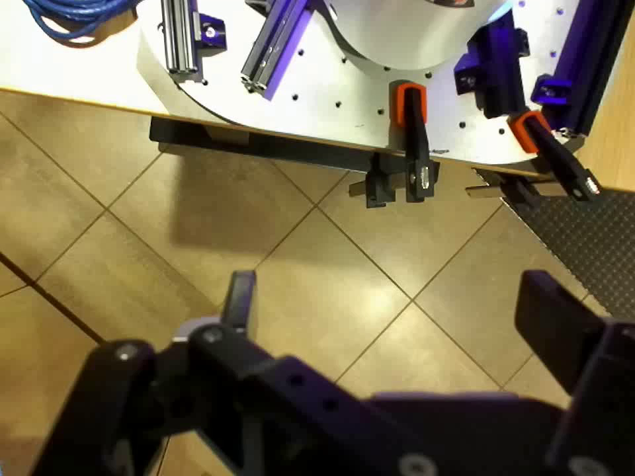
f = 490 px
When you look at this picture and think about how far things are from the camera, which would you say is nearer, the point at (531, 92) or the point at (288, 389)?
the point at (288, 389)
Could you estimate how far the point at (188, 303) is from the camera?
about 119.6 centimeters
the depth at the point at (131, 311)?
about 117.4 centimeters
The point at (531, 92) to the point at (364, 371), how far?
about 95.4 centimeters
